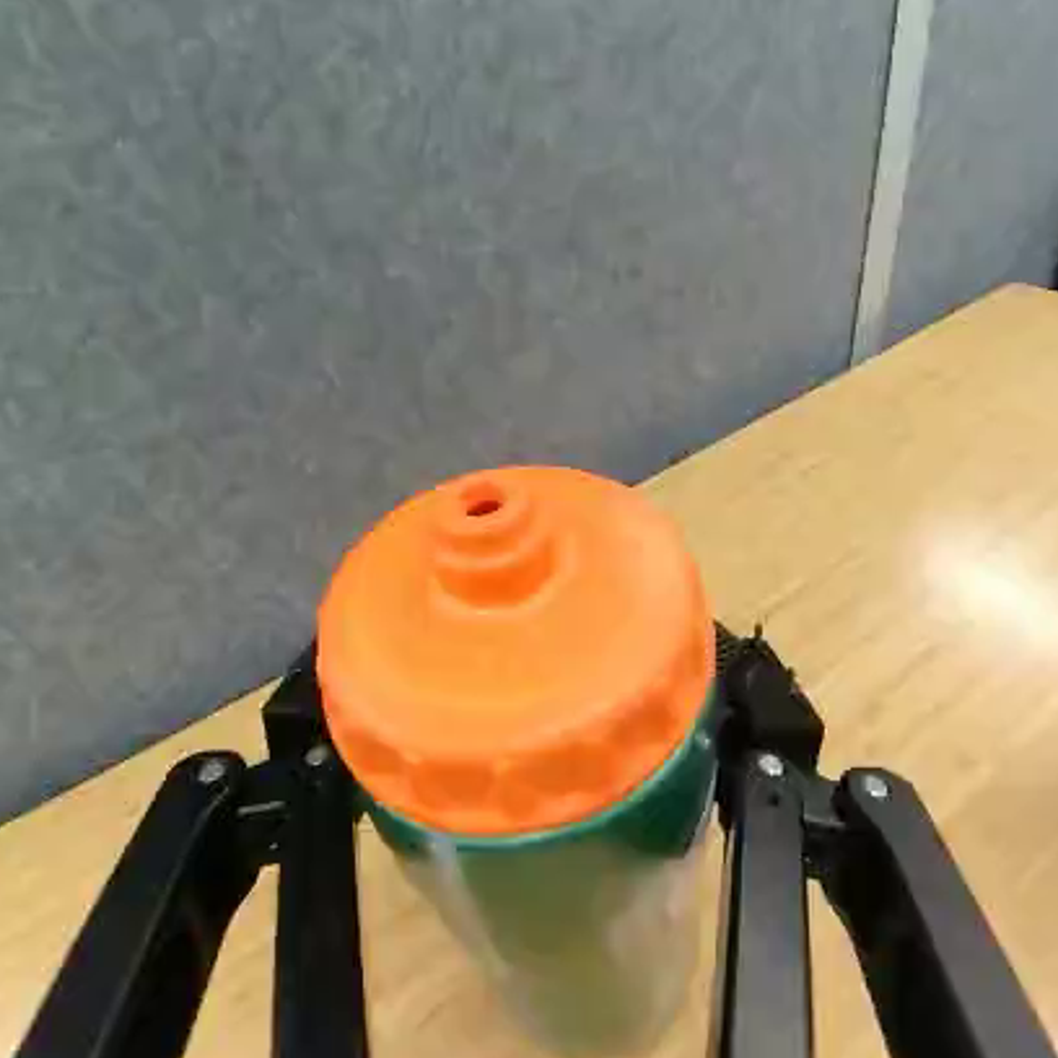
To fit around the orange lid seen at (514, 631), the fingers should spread 6.4 centimeters.
